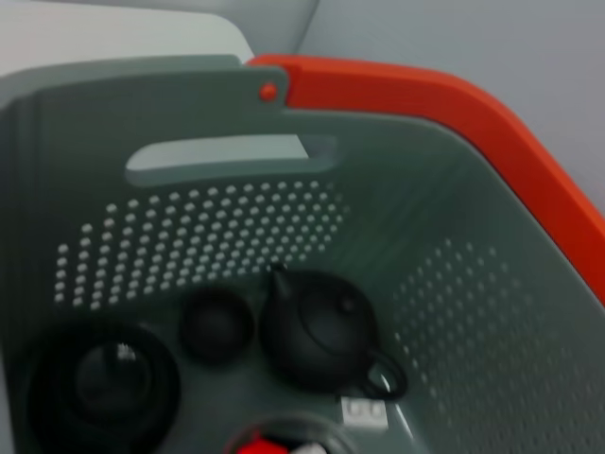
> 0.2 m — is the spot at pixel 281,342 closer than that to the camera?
No
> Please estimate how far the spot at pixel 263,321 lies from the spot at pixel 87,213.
About 143 mm
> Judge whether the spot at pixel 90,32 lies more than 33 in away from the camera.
No
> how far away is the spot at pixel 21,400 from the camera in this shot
About 298 mm
